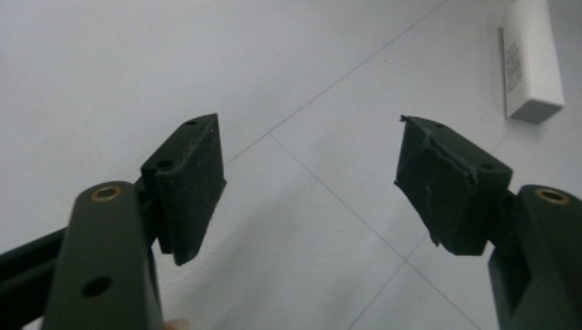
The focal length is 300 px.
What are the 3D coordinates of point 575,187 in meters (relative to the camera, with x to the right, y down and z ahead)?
(0.149, 0.012, 0.155)

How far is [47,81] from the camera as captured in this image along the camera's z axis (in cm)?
17.2

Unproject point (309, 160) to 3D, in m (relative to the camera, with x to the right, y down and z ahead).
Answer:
(0.010, -0.003, 0.156)

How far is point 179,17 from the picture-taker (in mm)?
204

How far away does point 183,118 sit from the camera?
165 millimetres

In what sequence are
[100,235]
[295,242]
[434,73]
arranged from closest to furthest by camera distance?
1. [100,235]
2. [295,242]
3. [434,73]

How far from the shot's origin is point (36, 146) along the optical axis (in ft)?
0.500

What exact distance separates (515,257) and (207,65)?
0.579 feet

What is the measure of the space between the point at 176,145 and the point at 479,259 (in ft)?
0.456

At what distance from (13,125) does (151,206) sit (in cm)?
14.1

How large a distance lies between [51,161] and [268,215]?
113 millimetres

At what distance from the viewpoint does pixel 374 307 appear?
0.409ft

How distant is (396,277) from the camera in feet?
0.429

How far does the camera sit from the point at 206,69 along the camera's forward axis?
7.20 inches

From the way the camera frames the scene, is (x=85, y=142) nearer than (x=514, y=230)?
No

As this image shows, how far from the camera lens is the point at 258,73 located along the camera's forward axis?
0.183m

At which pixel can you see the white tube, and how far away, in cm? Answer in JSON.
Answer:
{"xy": [530, 58], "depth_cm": 16.9}

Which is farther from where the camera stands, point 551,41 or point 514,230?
point 551,41
